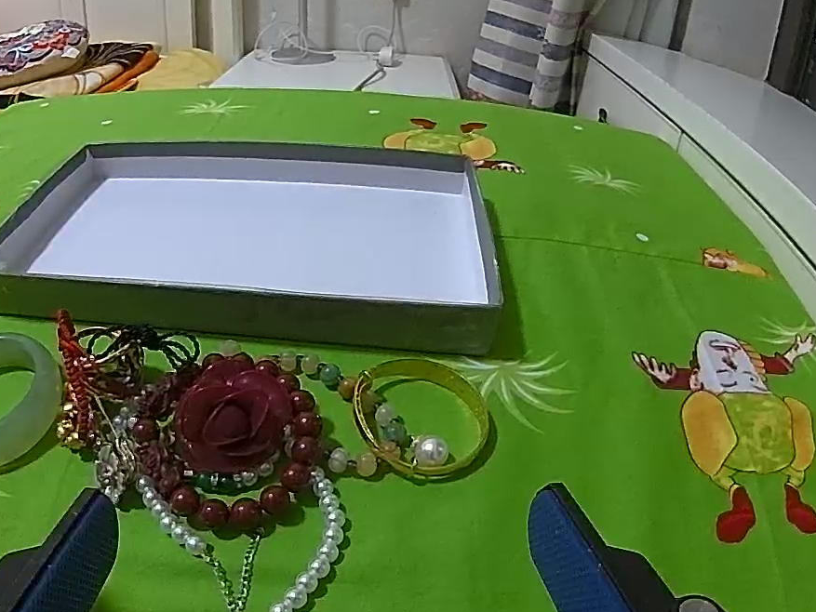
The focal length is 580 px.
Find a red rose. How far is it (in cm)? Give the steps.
Position in the image: (235, 407)
Endpoints: (175, 415), (291, 415)
Apparent size = 291 − 175 = 116 px
True size ≈ 4.6 cm
Distance from the camera = focal length × true size / apparent size = 580 × 4.6 / 116 = 23.0 cm
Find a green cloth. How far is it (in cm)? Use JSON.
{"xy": [608, 223], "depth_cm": 38.5}
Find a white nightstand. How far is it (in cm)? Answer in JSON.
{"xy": [416, 76], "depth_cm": 116.3}
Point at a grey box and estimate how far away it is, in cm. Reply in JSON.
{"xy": [298, 244], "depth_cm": 34.6}
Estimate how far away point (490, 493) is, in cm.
22.0
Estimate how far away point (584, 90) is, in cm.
84.6
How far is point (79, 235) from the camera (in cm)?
35.7
